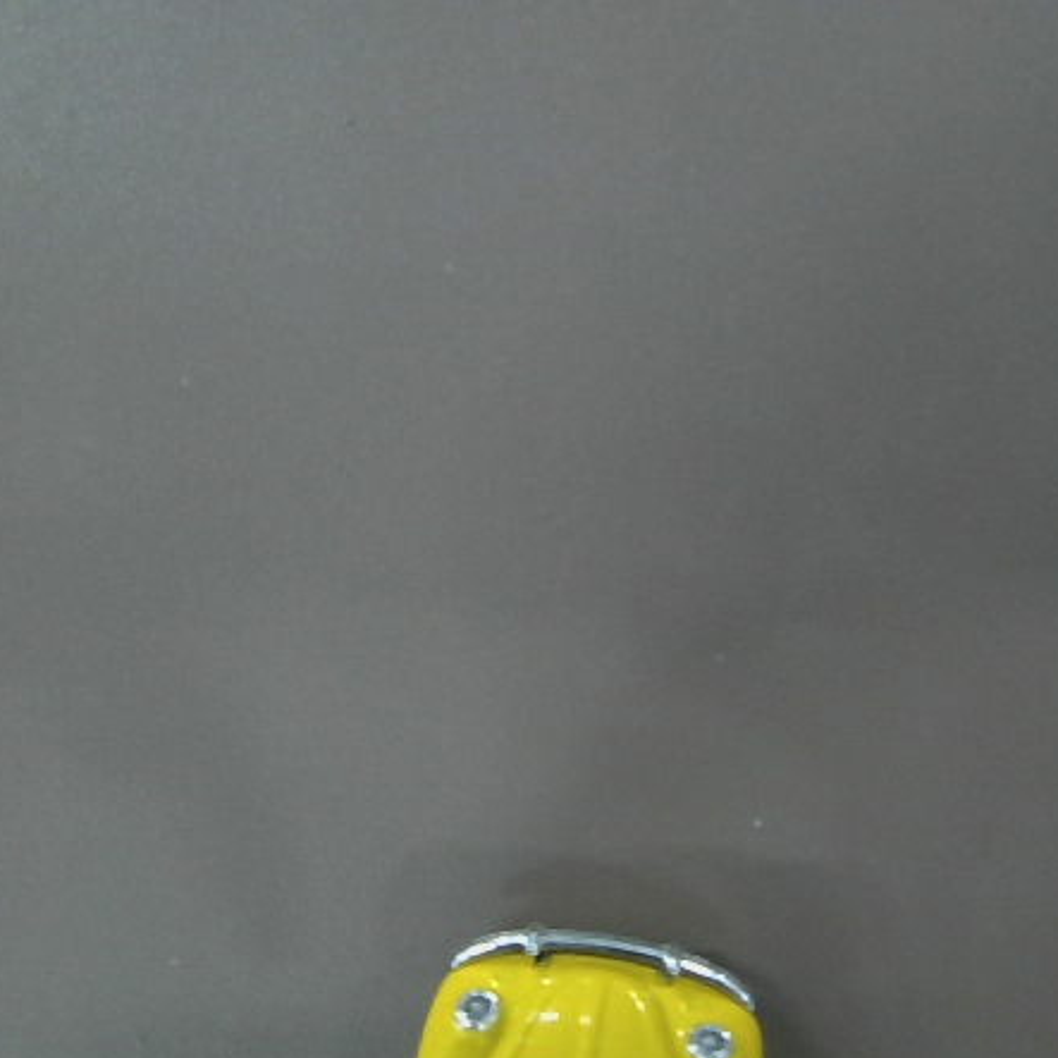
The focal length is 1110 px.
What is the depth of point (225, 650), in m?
0.17
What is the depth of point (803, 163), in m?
0.15
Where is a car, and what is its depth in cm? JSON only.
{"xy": [564, 1037], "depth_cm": 14.8}
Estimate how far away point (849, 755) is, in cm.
15.9
